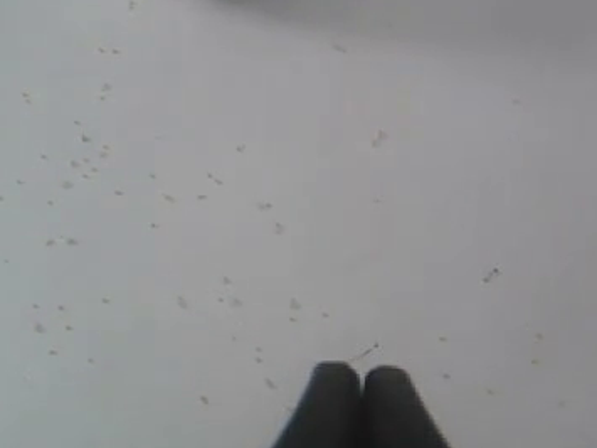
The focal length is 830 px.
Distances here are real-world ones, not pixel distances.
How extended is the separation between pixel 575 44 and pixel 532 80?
0.087 feet

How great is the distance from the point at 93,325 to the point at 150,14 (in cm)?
14.9

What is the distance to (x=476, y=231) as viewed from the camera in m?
0.36

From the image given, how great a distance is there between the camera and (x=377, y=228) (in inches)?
14.32

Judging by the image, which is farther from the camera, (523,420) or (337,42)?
(337,42)

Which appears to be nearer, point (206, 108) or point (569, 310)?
point (569, 310)

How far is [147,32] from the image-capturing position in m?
0.40

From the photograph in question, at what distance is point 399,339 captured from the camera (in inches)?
13.78

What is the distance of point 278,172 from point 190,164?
4.0 centimetres

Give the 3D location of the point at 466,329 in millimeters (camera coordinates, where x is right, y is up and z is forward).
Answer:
(72, -45, 348)

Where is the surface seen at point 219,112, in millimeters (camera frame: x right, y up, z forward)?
(-36, 51, 386)

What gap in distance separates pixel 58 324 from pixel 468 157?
194 millimetres

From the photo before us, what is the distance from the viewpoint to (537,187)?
35.9 cm

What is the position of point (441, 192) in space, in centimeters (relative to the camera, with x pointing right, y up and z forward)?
(6.3, 1.4, 36.4)

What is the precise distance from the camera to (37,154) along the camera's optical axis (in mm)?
390

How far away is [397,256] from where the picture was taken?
35.9 cm

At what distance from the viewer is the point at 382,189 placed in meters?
0.37

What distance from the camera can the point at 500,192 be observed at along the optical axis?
1.184 ft

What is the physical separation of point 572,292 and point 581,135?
0.07m

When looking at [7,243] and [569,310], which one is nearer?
[569,310]

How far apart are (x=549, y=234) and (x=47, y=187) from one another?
224mm
